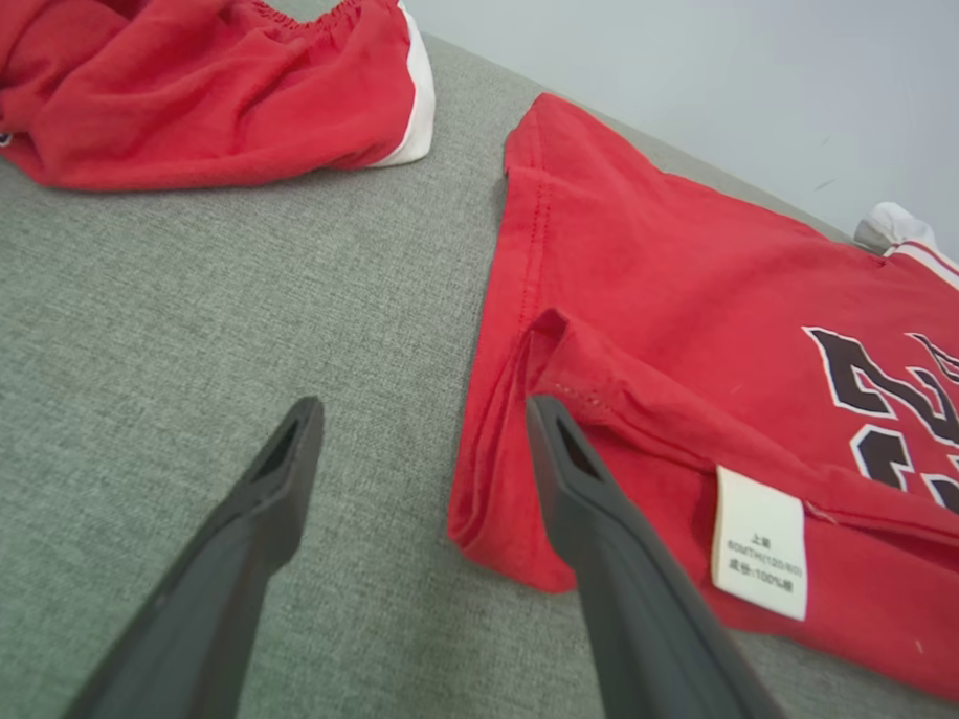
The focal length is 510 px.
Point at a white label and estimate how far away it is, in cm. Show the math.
Position in the image: (758, 544)
Opposite edges: (757, 604), (765, 485)
Size in pixels = √((765 - 757)² + (604 - 485)²) = 119 px
True size ≈ 2.9 cm
Distance = focal length · true size / size in pixels = 510 · 2.9 / 119 = 12.4 cm
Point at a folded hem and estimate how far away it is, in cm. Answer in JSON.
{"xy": [545, 365], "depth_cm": 12.2}
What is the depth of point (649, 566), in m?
0.066
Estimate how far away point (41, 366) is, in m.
0.115
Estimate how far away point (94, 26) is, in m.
0.140
